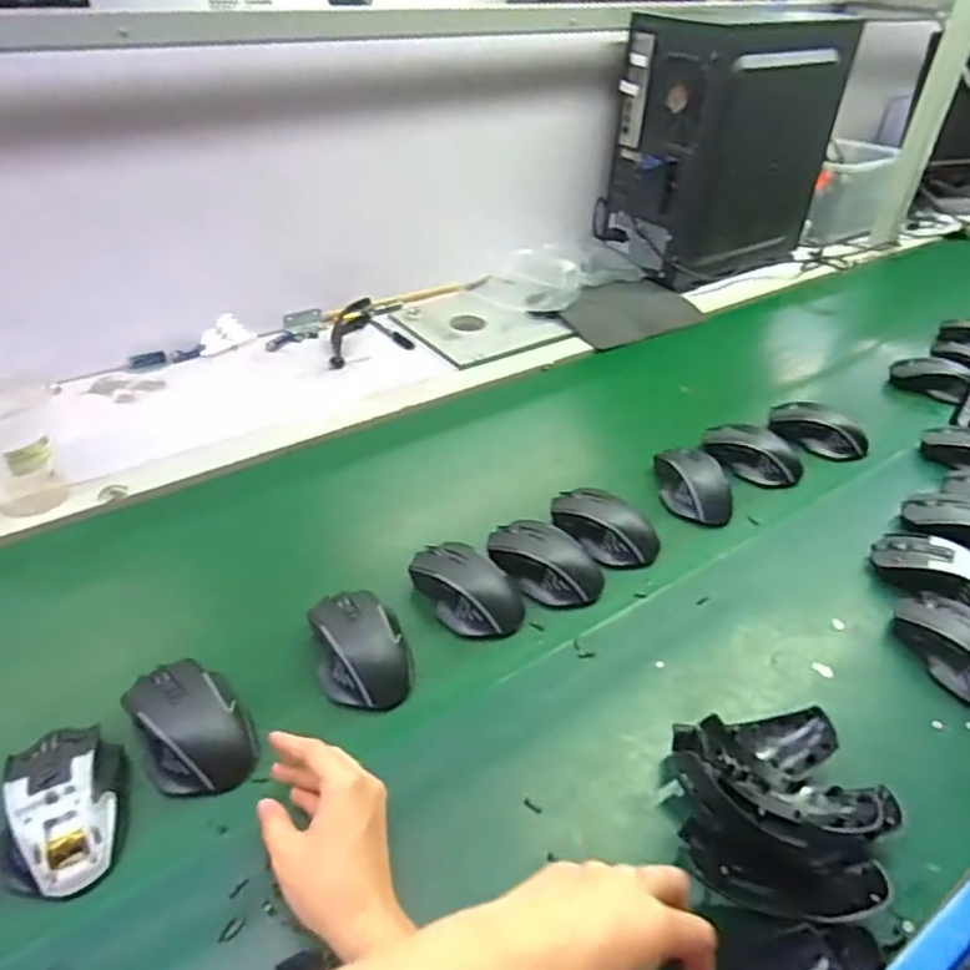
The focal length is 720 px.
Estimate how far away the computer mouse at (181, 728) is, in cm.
53.4
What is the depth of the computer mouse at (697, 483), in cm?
78.7
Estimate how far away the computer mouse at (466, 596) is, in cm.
65.3
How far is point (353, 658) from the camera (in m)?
0.58
